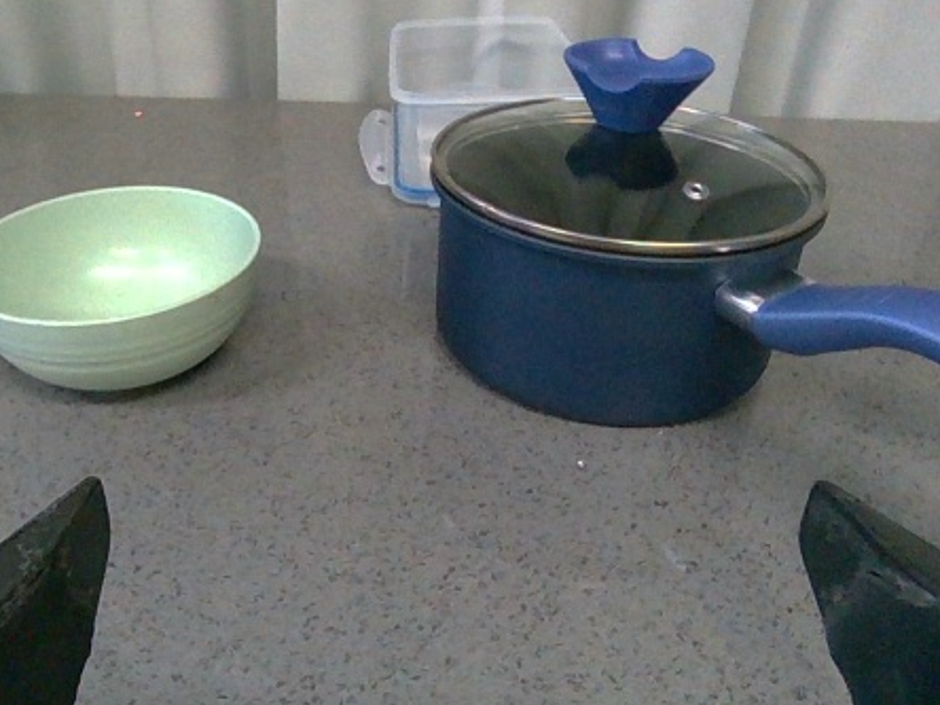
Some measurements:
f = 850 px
How far should I advance the hand so its fingertips are level with the green bowl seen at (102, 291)? Measure in cm. Answer: Around 30.4 centimetres
Could you work out how far sideways the hand must move to line up with the green bowl? Measure in cm. Answer: 14.6 centimetres left
